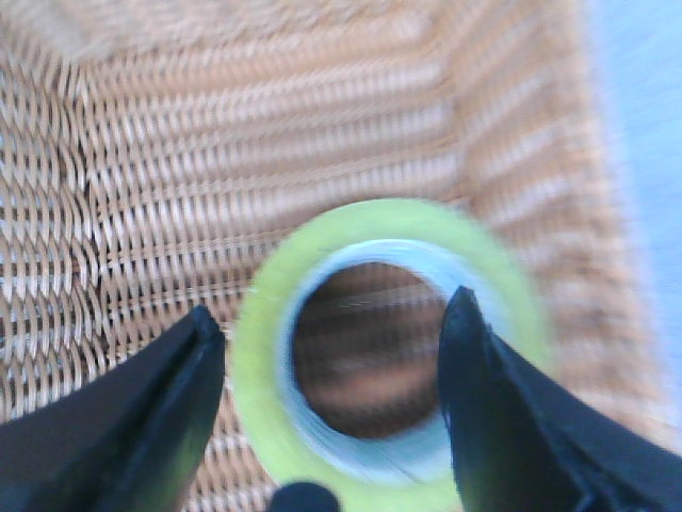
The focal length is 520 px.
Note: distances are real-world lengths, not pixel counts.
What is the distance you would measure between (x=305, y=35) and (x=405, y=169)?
0.082m

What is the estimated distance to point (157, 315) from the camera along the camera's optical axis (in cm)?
23.3

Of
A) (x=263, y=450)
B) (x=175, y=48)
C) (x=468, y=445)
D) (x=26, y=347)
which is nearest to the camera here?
(x=468, y=445)

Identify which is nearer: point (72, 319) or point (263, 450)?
point (263, 450)

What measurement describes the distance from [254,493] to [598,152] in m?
0.195

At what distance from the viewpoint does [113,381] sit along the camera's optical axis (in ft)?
0.256

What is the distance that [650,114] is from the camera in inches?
10.65

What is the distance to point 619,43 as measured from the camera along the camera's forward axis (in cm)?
27.6

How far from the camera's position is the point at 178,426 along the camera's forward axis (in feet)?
0.286

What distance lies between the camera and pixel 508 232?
0.226m

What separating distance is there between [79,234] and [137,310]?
0.042 m

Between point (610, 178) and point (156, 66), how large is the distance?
204mm

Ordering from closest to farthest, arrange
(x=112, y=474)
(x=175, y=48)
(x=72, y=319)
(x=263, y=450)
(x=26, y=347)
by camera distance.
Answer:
(x=112, y=474) < (x=263, y=450) < (x=26, y=347) < (x=72, y=319) < (x=175, y=48)

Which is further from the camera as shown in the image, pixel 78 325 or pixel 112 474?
pixel 78 325

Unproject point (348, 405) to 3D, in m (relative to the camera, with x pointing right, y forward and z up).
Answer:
(0.003, 0.228, -0.075)

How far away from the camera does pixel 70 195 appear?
0.233 m

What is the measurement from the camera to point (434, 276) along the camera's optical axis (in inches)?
7.64

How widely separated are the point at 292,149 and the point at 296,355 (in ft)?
0.313

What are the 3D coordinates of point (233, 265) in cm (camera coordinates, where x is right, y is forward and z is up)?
(-4.9, 23.8, -1.5)

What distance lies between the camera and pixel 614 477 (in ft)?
0.205

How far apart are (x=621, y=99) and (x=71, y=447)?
0.946 feet

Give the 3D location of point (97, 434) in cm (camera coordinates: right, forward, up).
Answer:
(-3.1, 6.6, -2.5)

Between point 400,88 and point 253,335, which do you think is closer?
point 253,335
